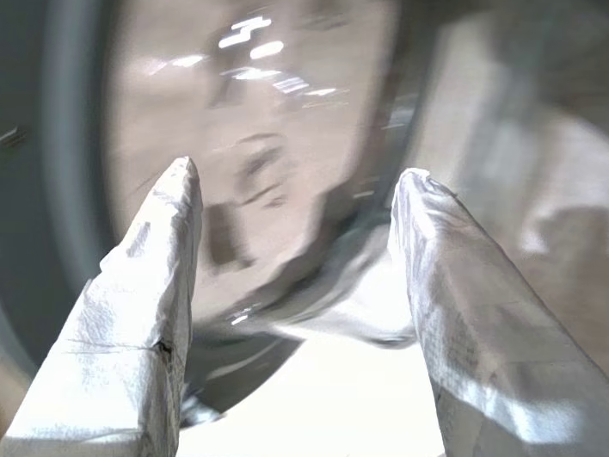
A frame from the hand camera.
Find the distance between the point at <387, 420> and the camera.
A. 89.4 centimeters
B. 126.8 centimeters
A
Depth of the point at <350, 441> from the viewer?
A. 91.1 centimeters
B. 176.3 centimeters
A
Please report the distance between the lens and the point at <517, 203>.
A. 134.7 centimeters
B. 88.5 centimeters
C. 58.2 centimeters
B
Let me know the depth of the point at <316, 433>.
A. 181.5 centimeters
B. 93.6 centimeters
B
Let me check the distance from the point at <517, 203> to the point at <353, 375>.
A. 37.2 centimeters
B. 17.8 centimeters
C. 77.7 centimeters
A
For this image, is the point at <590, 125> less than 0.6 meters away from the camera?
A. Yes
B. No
B
